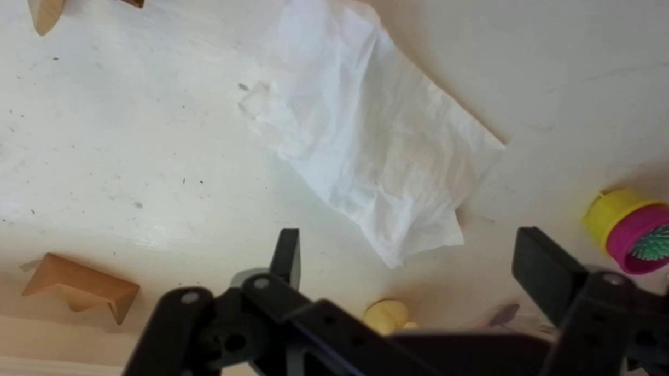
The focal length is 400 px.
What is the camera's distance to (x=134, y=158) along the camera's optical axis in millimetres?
243

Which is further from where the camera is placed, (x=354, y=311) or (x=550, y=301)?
(x=354, y=311)

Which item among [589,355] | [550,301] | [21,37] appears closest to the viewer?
[589,355]

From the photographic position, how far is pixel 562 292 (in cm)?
12.9

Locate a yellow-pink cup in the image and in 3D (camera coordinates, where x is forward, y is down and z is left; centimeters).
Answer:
(637,229), at (30.0, 3.1, -22.6)

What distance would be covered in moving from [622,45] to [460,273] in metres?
0.212

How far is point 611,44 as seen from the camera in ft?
0.855

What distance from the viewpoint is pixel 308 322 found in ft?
0.298

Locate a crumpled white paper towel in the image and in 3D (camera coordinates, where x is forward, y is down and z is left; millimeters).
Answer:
(364, 131), at (231, -32, -17)

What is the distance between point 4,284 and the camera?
0.905 ft

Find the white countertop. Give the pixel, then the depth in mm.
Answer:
(162, 170), 251 mm

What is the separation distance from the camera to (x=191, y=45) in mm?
214

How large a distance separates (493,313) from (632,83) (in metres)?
0.244

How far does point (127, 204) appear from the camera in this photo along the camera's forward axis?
0.260 meters

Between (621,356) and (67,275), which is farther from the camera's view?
(67,275)

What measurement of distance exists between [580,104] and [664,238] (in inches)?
4.99

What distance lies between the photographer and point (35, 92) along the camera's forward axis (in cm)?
21.3

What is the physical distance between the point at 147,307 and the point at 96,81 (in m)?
0.180

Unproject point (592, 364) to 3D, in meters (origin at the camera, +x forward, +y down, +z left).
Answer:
(0.075, 0.033, -0.048)

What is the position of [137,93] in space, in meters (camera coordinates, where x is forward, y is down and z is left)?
(0.223, -0.052, 0.109)
